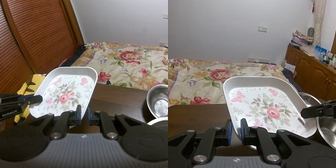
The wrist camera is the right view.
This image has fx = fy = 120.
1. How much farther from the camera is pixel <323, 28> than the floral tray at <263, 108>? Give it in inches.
63.4
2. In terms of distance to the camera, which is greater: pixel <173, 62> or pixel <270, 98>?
pixel <173, 62>
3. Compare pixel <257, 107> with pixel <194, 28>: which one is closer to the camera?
pixel <257, 107>
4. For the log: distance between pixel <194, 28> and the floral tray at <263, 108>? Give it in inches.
75.8
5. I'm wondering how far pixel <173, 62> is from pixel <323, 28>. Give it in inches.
93.3
